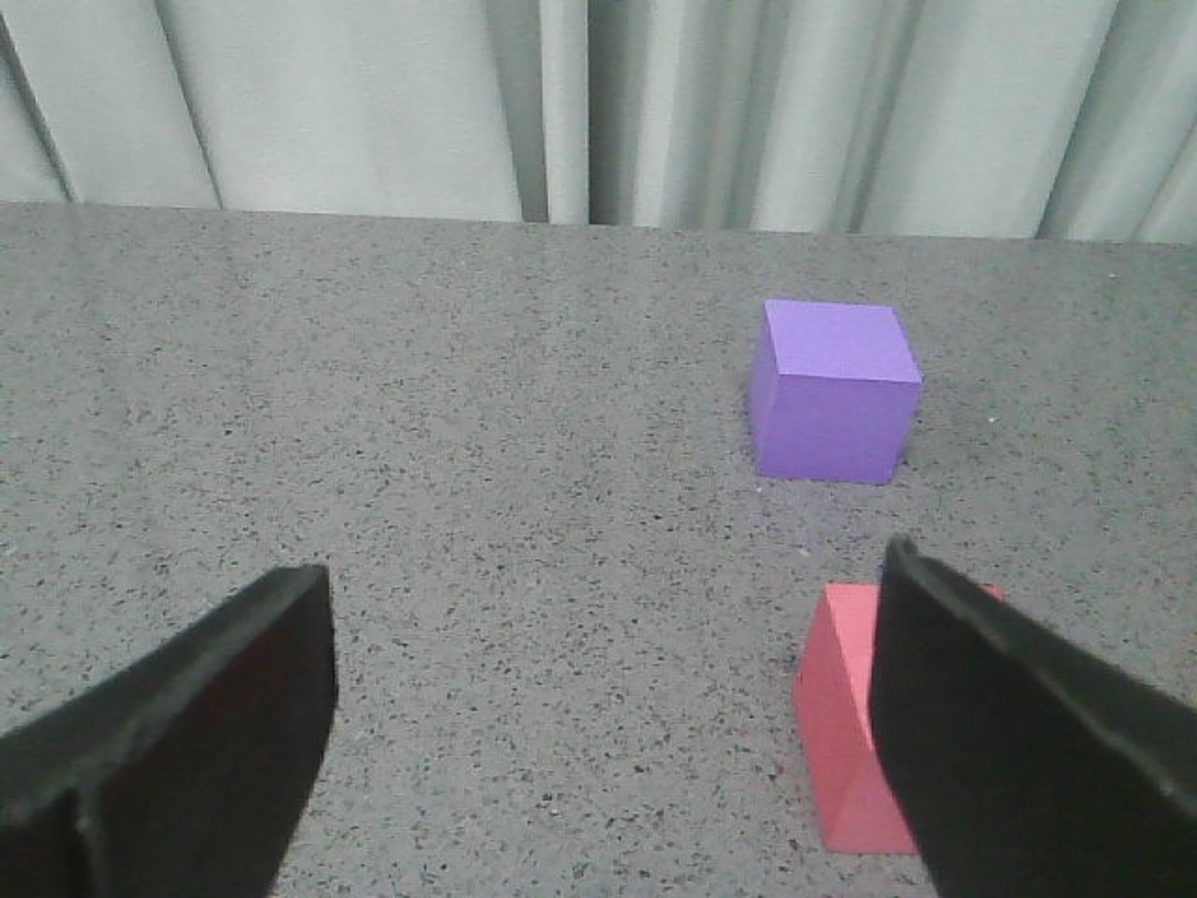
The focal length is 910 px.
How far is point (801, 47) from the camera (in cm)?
56.2
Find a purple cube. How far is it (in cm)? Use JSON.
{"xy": [836, 382], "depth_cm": 39.0}
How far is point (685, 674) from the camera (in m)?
0.338
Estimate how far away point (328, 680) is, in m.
0.102
